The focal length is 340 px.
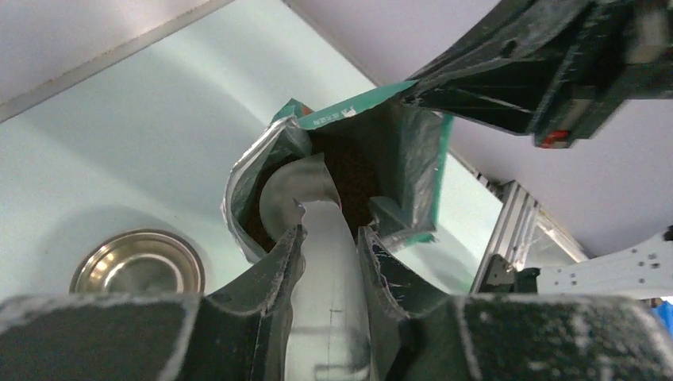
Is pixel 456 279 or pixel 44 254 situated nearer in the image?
pixel 44 254

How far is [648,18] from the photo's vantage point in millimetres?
117

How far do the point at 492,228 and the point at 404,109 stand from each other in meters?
0.583

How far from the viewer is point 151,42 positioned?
1.847 ft

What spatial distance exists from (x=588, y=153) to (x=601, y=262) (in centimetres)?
33.4

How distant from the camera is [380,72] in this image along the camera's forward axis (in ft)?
2.631

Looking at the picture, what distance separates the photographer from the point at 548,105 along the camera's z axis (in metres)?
0.176

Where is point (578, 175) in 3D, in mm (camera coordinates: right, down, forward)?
(507, -34, 714)

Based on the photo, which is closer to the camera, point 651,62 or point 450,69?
point 651,62

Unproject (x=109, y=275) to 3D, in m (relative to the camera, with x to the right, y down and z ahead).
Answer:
(-0.268, 0.098, 0.394)

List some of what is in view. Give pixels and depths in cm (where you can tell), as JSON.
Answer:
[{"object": "pet food", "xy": [353, 171], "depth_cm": 26.6}, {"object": "clear plastic scoop", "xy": [295, 190]}]

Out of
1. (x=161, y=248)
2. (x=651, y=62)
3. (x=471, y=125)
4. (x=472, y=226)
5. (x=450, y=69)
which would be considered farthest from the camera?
(x=471, y=125)

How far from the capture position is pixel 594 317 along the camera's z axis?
3.3 cm

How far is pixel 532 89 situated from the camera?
0.592ft

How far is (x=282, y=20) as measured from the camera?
69.8 centimetres

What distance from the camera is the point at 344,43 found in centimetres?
79.6

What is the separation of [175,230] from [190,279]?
3.27 inches

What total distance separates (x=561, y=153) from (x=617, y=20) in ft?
2.234
